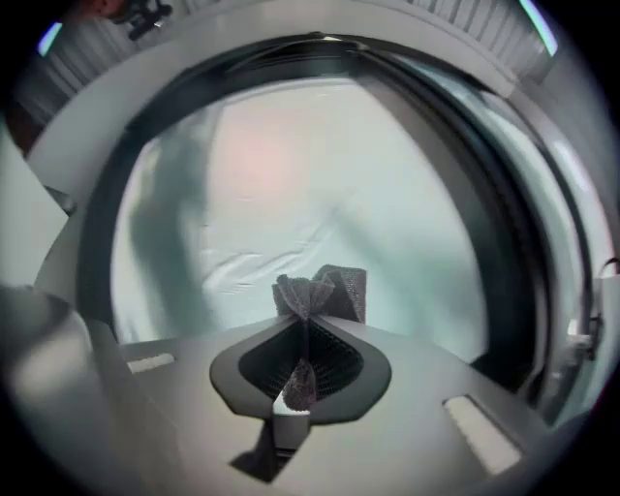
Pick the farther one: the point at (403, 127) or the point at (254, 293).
the point at (403, 127)
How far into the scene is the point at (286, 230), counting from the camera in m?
roughly 0.180 m
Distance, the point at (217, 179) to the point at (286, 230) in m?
roughly 0.161 m
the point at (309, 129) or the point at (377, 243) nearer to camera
the point at (377, 243)
